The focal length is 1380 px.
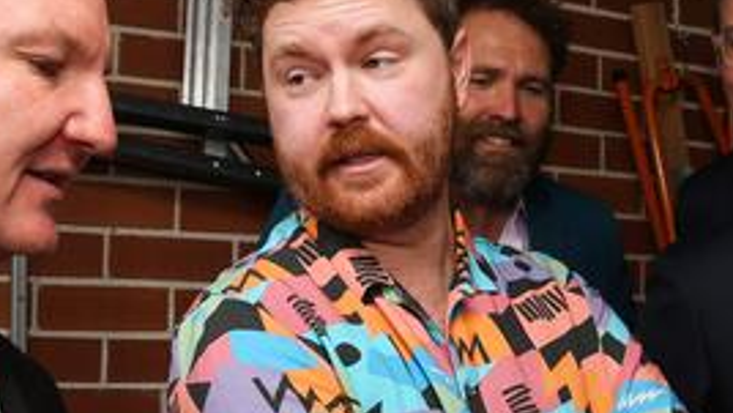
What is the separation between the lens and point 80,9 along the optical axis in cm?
120

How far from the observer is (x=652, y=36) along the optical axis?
315 centimetres

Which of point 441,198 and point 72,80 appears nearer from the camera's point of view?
point 72,80

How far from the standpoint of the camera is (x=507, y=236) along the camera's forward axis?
101 inches

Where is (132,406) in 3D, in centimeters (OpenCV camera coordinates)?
(-41, 35, 240)

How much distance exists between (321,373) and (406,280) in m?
0.23

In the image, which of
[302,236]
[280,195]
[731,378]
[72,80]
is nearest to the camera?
[72,80]

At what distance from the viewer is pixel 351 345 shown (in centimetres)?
128

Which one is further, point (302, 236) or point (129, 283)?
point (129, 283)

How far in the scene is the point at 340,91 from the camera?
4.63 feet

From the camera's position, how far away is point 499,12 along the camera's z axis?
2.61 m

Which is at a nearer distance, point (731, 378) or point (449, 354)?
point (449, 354)

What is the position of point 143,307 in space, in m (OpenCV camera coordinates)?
(-0.39, 0.18, 2.44)

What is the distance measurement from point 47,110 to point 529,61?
159 centimetres

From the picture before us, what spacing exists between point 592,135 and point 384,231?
5.85ft

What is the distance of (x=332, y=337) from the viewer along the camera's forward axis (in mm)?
1283

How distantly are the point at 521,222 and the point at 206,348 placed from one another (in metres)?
1.44

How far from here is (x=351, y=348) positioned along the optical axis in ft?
4.20

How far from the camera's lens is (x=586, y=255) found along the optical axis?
2.64 m

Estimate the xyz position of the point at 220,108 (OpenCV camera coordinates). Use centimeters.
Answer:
(-26, -17, 247)

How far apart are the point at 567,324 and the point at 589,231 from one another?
119 centimetres

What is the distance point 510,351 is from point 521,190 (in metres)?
1.14

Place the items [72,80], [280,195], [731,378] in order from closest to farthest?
[72,80] < [731,378] < [280,195]
